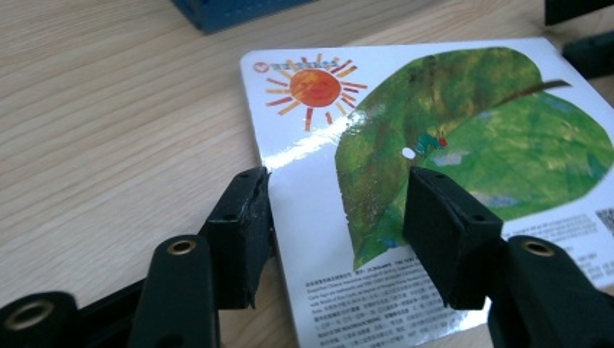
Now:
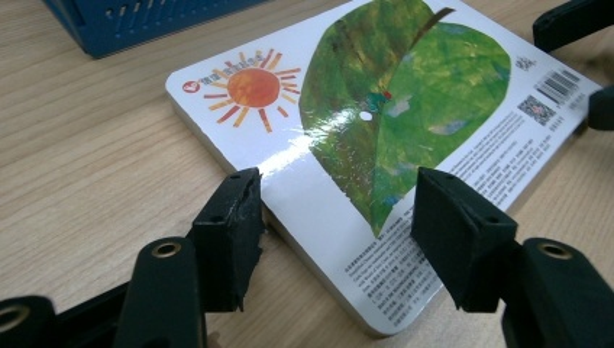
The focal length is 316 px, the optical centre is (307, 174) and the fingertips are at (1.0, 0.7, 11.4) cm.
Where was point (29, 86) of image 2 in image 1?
[146, 59]
